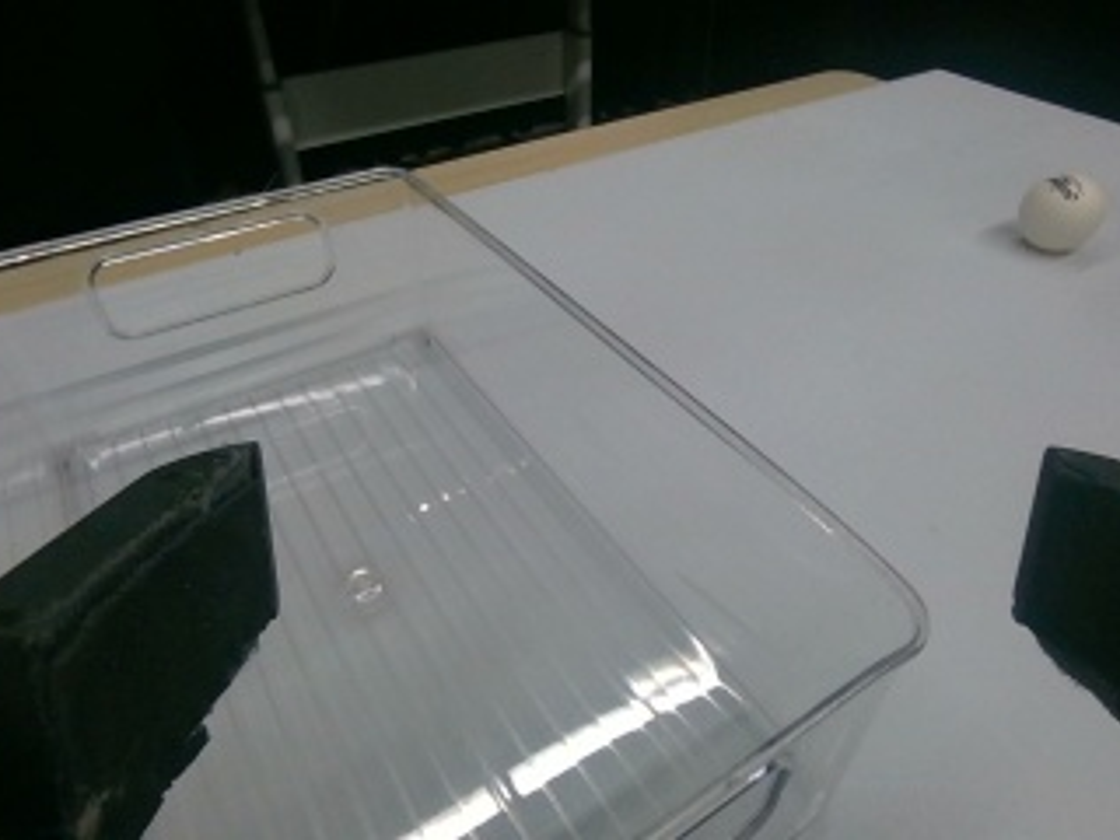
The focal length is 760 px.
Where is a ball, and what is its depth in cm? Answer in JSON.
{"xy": [1058, 211], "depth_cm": 39.0}
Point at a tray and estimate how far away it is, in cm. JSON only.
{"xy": [572, 323], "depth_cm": 22.6}
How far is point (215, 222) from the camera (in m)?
0.281
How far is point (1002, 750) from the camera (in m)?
0.208
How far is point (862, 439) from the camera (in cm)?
30.3
